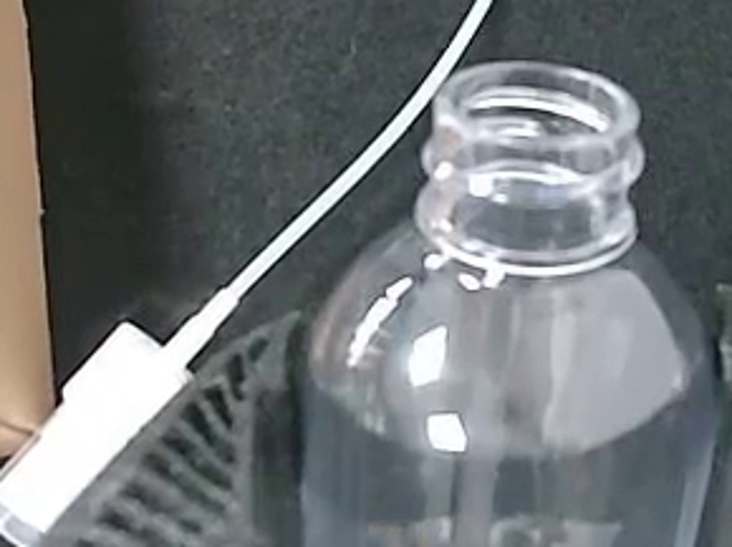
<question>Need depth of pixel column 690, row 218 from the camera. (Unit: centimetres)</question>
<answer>22.4cm</answer>
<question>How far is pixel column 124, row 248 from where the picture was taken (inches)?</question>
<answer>9.9in</answer>
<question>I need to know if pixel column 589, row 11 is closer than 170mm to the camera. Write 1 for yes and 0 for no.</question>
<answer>0</answer>
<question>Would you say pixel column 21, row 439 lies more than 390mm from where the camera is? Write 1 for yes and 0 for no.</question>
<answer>0</answer>
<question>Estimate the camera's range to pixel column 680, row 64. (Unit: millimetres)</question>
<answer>235mm</answer>
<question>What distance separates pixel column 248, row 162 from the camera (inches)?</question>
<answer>9.9in</answer>
